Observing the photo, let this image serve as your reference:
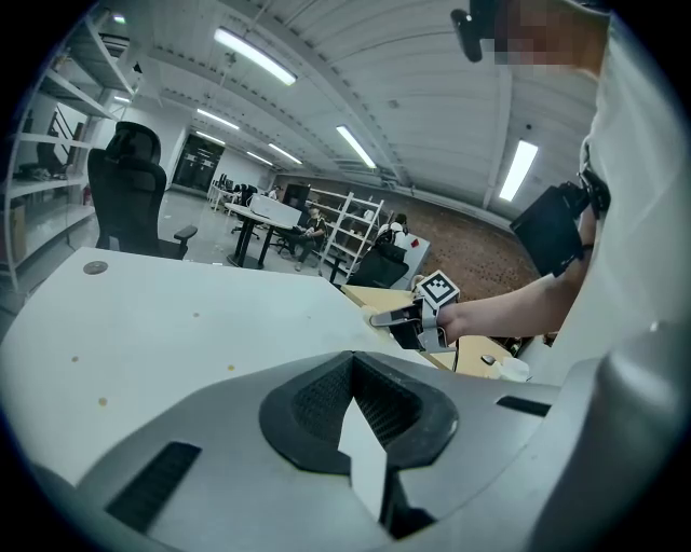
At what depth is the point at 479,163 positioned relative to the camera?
6.089ft

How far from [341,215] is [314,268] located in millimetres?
1628

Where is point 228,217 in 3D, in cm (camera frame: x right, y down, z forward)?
(-380.5, -175.8, 429.4)

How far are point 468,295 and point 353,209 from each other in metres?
3.451

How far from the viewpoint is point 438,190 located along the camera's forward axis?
3403 millimetres

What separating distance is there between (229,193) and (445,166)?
580.9cm

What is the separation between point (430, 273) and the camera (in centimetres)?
340.1

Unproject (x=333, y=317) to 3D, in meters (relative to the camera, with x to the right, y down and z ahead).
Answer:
(-0.046, 0.123, 0.443)

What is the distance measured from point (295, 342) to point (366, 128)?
3133 millimetres

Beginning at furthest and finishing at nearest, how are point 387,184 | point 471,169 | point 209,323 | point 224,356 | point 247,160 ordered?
point 247,160
point 387,184
point 471,169
point 209,323
point 224,356

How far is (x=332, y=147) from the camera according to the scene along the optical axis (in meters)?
3.599

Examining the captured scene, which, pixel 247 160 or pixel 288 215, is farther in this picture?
pixel 247 160

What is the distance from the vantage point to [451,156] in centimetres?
210.7

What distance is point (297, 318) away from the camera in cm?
36.5

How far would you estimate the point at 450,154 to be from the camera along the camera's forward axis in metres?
2.070

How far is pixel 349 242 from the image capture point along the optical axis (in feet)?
13.732

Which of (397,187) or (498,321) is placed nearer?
(498,321)

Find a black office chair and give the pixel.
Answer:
(131, 188)
